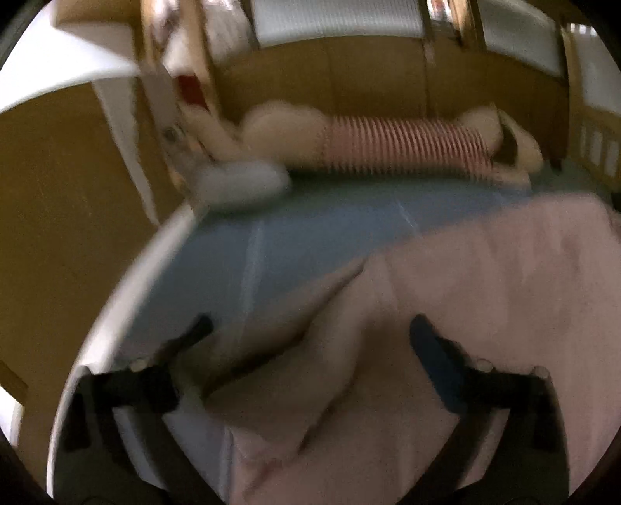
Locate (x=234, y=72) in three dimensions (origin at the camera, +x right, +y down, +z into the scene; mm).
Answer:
(-304, -683, 712)

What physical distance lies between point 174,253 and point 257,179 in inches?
10.72

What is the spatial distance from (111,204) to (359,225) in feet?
1.700

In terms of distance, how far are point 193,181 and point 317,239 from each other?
40.6 centimetres

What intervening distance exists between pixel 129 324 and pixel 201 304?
159 mm

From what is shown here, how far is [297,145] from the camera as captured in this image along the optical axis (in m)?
0.594

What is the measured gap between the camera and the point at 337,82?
2.412 ft

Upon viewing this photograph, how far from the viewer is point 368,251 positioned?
39.5cm

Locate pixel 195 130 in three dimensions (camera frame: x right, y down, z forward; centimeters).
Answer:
(-33.7, -33.5, 57.1)

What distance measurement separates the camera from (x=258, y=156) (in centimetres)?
60.7

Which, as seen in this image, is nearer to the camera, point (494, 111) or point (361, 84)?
point (494, 111)

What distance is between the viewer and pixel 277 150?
23.59 inches

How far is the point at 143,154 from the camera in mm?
427

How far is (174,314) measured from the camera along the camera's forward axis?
329mm

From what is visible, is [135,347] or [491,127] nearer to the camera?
[135,347]

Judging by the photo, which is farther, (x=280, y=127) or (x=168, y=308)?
(x=280, y=127)

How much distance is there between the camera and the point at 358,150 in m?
0.590

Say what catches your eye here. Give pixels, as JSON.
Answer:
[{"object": "pink garment", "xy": [485, 280]}]
